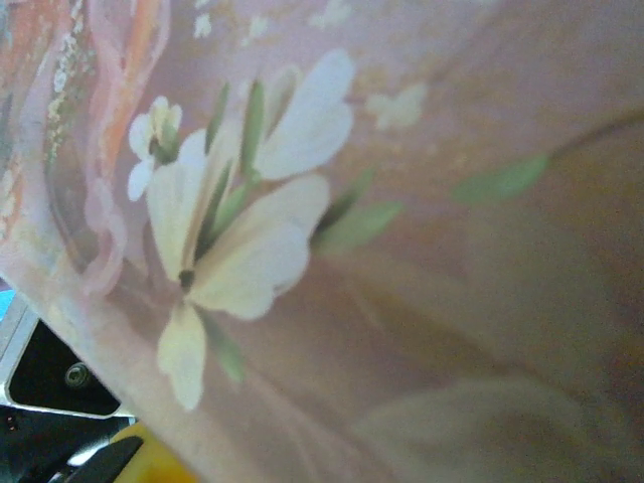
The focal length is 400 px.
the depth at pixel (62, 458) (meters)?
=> ~0.178 m
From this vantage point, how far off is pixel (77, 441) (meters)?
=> ~0.178 m
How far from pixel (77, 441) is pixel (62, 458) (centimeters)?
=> ~1.0 cm
